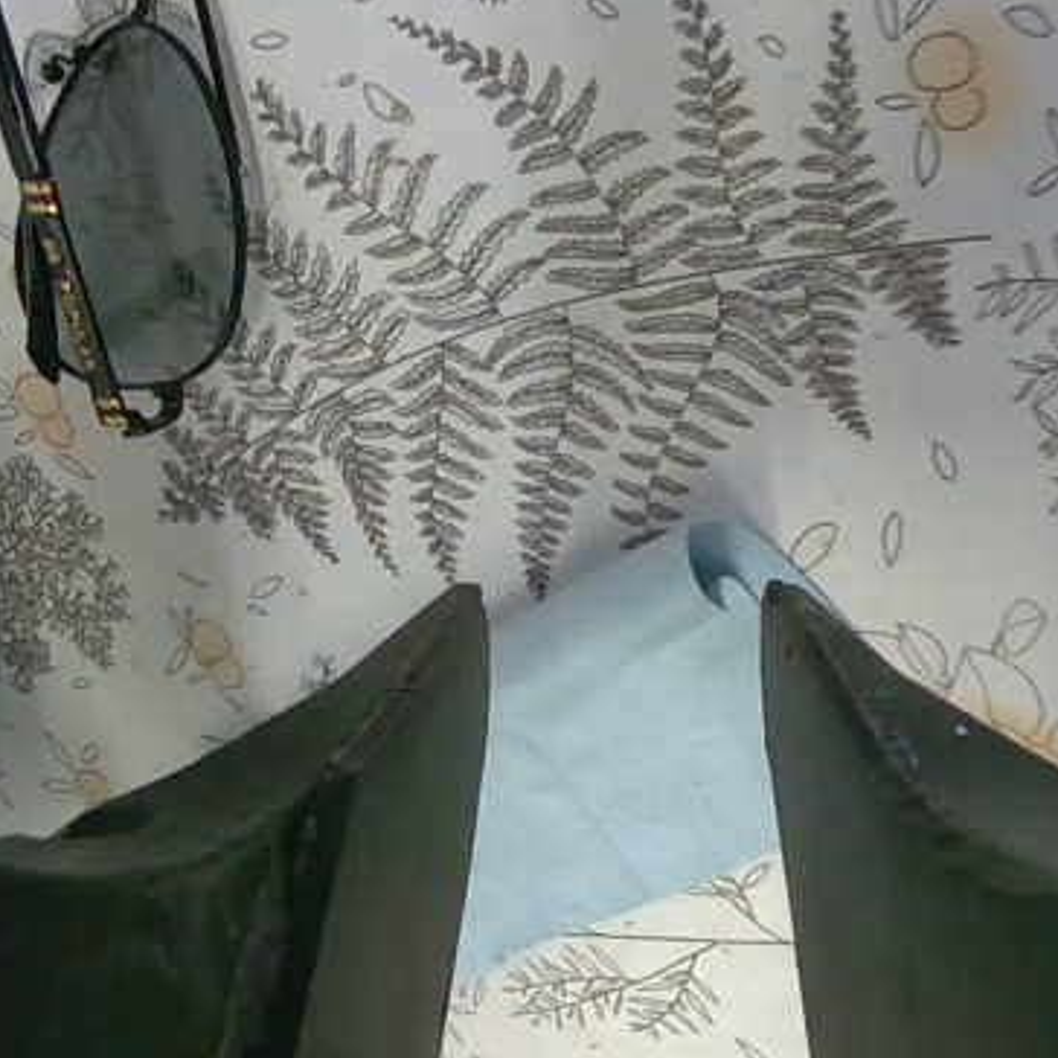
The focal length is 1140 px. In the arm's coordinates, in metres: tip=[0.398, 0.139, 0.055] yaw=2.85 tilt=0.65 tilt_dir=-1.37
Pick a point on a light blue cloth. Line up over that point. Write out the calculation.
Light blue cloth: pixel (629, 792)
Where the gripper would land: (710, 510)
Offset right in the image: about -0.016 m
Offset up in the image: about -0.059 m
Image right, in the arm's axes = (cos(yaw), sin(yaw)) = (cos(2.85), sin(2.85)) = (-0.958, 0.287)
Image up, in the arm's axes = (-sin(yaw), cos(yaw)) = (-0.287, -0.958)
Move = offset right * image right + offset up * image up = -0.016 * (-0.958, 0.287) + (-0.059) * (-0.287, -0.958) = (0.032, 0.052) m
Target = tip + move = (0.398, 0.139) + (0.032, 0.052) = (0.430, 0.191) m
Length of the move = sqrt(0.032^2 + 0.052^2) = 0.061 m
Lined up to begin with (within 0.02 m)? 0.061 >= 0.02, so no
